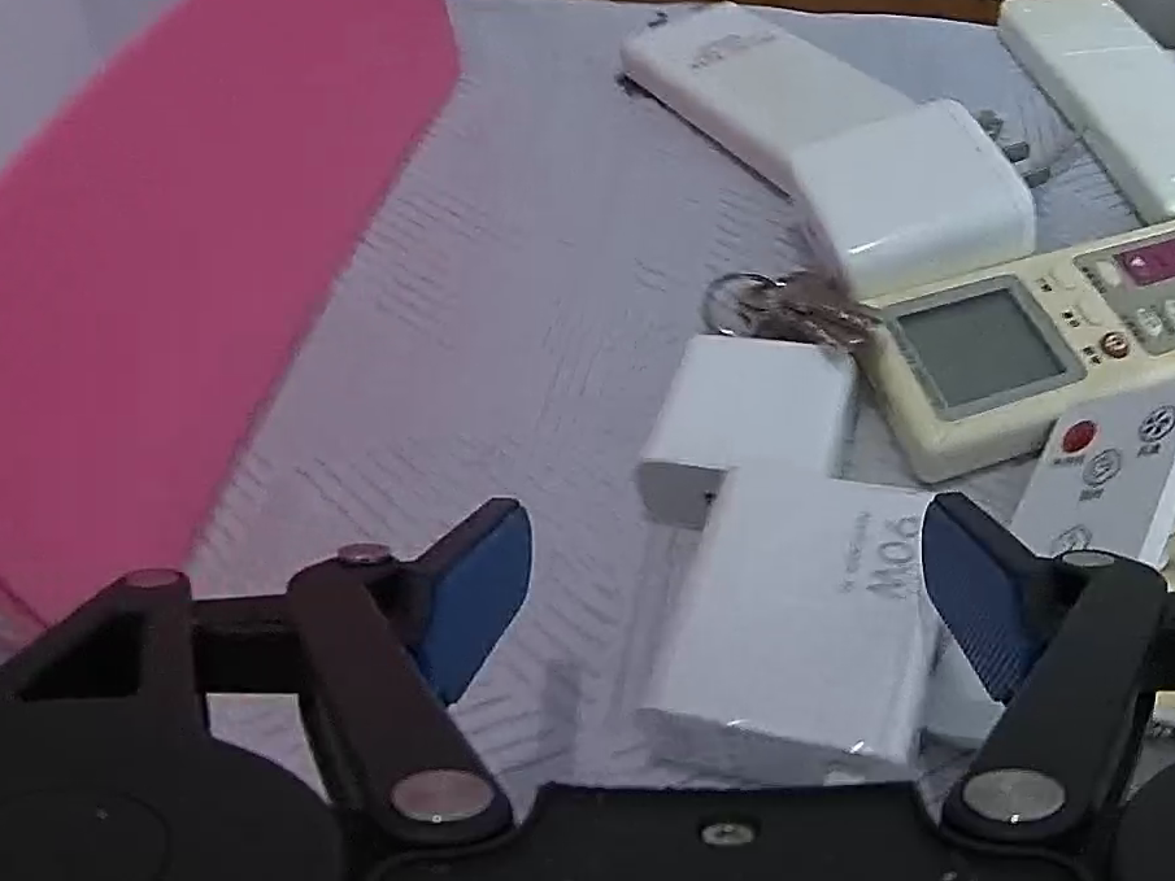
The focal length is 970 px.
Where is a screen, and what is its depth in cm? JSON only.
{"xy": [983, 347], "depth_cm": 22.7}
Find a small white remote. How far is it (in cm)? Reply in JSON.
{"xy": [1112, 471], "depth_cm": 18.5}
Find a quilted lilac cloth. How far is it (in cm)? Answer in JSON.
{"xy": [534, 244], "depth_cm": 29.5}
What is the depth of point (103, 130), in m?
0.178
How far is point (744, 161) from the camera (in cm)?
31.8
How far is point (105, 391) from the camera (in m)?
0.183
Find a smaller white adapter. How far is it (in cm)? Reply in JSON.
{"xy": [748, 419], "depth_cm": 21.0}
